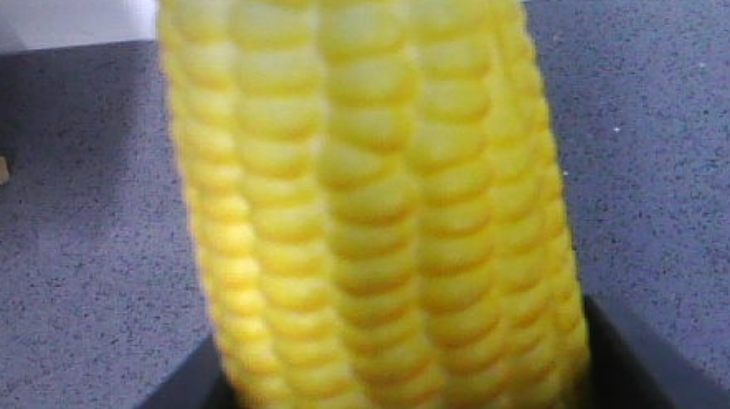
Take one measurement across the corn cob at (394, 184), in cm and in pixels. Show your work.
Real size: about 4.2 cm
Edges: (190, 218), (557, 158)
Size in pixels = sqrt((557 - 190)^2 + (218 - 158)^2) = 372 px
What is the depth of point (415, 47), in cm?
7.9
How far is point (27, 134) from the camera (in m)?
0.572
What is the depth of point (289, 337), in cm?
8.7
